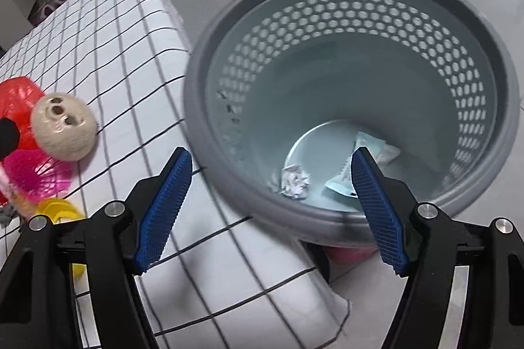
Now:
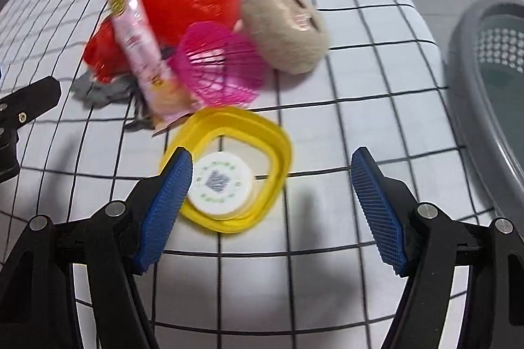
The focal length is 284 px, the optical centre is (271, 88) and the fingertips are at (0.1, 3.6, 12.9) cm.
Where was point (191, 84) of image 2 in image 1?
[38, 189]
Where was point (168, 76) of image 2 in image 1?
[17, 191]
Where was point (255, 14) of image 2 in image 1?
[35, 133]
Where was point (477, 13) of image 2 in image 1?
[213, 25]
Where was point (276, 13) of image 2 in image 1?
[42, 128]
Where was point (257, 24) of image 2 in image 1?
[37, 140]
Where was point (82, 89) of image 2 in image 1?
out of view
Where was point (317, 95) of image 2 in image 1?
[98, 168]
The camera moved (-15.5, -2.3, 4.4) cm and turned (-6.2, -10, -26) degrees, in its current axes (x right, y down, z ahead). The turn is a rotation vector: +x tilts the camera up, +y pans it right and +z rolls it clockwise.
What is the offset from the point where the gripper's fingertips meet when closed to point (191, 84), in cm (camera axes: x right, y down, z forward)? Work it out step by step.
Match in image 1: (38, 189)
Lens distortion: too large to triangulate
Depth ≈ 17.2 cm
Right of the camera ≈ -5.0 cm
Down from the camera ≈ -0.2 cm
From the fingertips = (right, down, depth) - fingertips = (-5.0, -0.2, 17.2) - (0.1, 3.6, 12.9) = (-5.1, -3.8, 4.3) cm
Between the fingers? no
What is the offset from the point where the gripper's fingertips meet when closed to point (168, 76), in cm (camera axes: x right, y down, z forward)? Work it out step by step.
Match in image 1: (17, 191)
Lens distortion: too large to triangulate
Depth ≈ 17.1 cm
Right of the camera ≈ -6.5 cm
Down from the camera ≈ -0.8 cm
From the fingertips = (right, down, depth) - fingertips = (-6.5, -0.8, 17.1) - (0.1, 3.6, 12.9) = (-6.6, -4.4, 4.2) cm
Between the fingers? no
